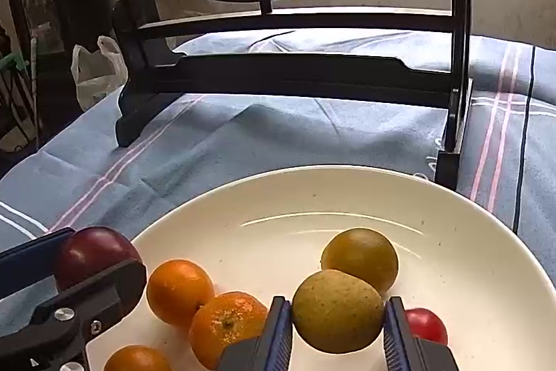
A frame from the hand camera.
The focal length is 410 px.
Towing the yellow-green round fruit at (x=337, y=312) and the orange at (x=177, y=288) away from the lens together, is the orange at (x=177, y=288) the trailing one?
No
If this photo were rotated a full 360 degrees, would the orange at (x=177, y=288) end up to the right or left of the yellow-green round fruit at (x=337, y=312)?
Left
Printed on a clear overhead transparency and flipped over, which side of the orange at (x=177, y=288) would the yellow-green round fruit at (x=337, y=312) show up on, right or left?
Left
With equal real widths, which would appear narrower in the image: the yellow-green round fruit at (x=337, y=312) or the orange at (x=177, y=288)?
The orange
